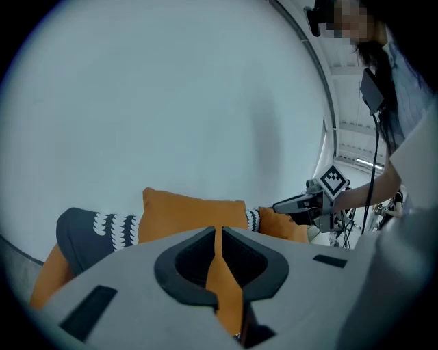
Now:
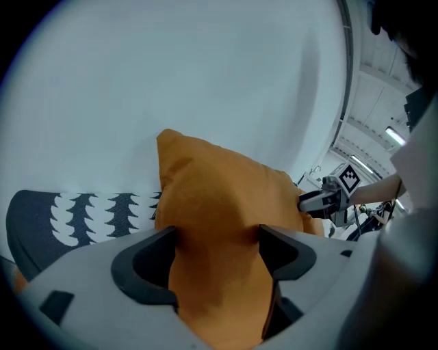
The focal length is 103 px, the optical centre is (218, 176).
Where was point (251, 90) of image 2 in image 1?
[195, 154]
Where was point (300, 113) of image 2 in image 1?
[258, 148]
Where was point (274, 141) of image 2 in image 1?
[232, 178]
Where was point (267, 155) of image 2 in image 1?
[227, 189]
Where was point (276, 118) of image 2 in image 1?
[225, 163]
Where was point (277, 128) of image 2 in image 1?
[230, 168]
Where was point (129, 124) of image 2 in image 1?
[133, 184]
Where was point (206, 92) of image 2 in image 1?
[166, 165]
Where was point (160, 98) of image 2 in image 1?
[145, 172]
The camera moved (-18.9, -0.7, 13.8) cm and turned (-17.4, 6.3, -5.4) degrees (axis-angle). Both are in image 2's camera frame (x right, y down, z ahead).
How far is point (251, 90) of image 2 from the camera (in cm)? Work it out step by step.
Same point in image 1: (195, 154)
Lens distortion: too large to triangulate
Estimated depth ≈ 19.0 cm
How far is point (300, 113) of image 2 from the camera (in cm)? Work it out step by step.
Same point in image 1: (258, 148)
Lens distortion: too large to triangulate
Estimated depth ≈ 35.8 cm
